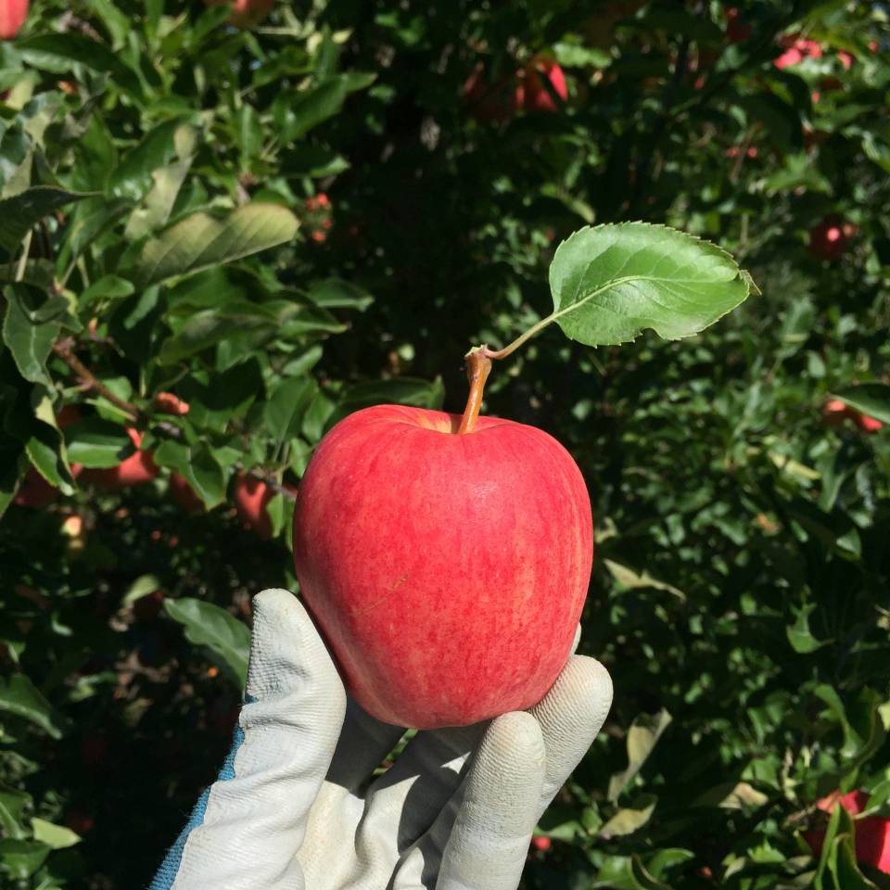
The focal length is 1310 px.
1. Need the apple stem located at (x=485, y=367)'s length. Answer in a sentence.
The overall length of the apple stem located at (x=485, y=367) works out to 4.4 cm.
2. I'd like the real length of the tree leaf located at (x=641, y=284), please. Answer in a sentence.
The longest side of the tree leaf located at (x=641, y=284) is approximately 5.0 cm.
3. Give me the width of the tree leaf located at (x=641, y=284), please. Answer in a sentence.
The width across the tree leaf located at (x=641, y=284) works out to 2.7 cm.
4. Depth of the apple stem located at (x=485, y=367) from the viewer? Answer in a sentence.
The distance from the camera to the apple stem located at (x=485, y=367) is 33.9 cm.
5. Quick check: width of the red apple located at (x=444, y=561)? Answer in a sentence.
From the image, the width of the red apple located at (x=444, y=561) is estimated at 7.4 cm.
